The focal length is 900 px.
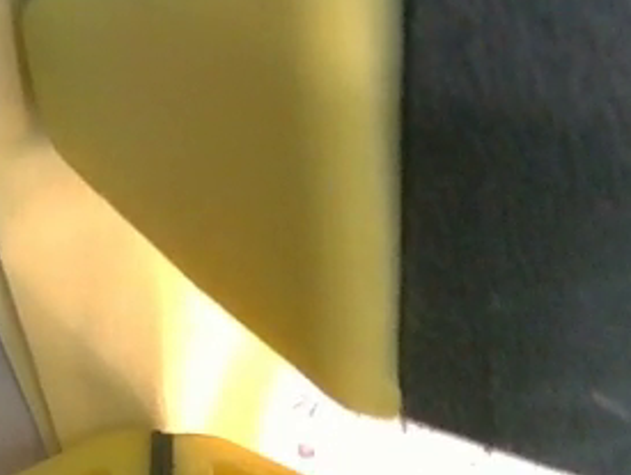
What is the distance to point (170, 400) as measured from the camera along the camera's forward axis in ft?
0.32

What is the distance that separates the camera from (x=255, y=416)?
0.346ft

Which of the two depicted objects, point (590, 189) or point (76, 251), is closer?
point (590, 189)

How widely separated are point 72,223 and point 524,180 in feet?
0.15

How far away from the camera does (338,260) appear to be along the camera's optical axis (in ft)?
0.18

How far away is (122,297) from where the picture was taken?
3.53 inches

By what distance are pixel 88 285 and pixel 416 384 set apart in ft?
0.12

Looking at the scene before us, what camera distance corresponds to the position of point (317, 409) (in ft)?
0.37

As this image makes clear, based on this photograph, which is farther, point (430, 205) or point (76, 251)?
point (76, 251)

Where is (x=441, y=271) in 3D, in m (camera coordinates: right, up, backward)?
(0.007, -0.002, -0.056)

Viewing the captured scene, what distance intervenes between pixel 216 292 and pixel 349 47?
0.086 ft

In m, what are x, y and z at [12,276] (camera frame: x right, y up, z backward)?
(-0.028, -0.004, -0.081)

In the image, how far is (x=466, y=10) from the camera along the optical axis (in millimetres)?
46

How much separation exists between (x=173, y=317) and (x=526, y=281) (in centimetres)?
4.8

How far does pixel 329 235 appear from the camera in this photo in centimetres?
5.6

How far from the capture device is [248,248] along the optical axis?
0.06 metres

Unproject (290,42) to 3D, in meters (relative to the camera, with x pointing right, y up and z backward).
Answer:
(-0.001, 0.011, -0.049)

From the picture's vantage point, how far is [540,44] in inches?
1.85

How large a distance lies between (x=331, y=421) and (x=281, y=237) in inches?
2.36

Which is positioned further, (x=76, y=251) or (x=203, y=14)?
(x=76, y=251)

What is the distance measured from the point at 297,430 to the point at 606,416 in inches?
2.15
